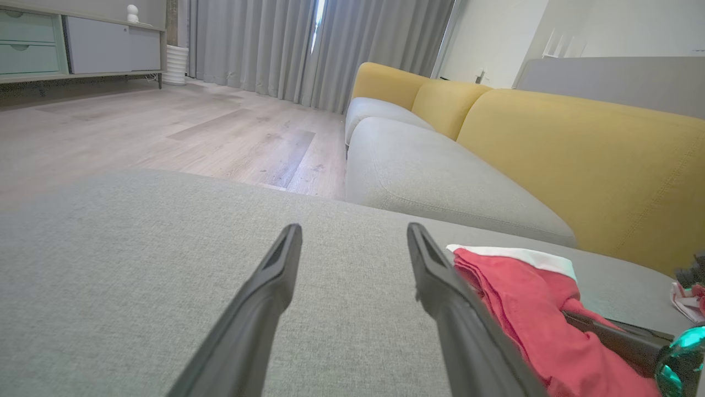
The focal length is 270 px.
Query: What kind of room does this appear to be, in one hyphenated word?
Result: Living-room
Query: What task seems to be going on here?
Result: A gripper seems to be about to handle the red and white cloth item on the grey seat.
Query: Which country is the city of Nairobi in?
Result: Kenya
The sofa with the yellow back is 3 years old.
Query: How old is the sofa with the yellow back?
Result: 3 years old
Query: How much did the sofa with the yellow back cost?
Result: Can't tell from the photo.
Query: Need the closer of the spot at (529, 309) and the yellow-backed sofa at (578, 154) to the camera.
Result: Between the yellow-backed sofa at (578, 154) and the spot at (529, 309), the nearer to the camera turns out to be the spot at (529, 309).
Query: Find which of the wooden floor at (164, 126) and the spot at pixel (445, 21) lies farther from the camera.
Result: Ranking the wooden floor at (164, 126) and the spot at pixel (445, 21) by depth, the farther comes out as the spot at pixel (445, 21).
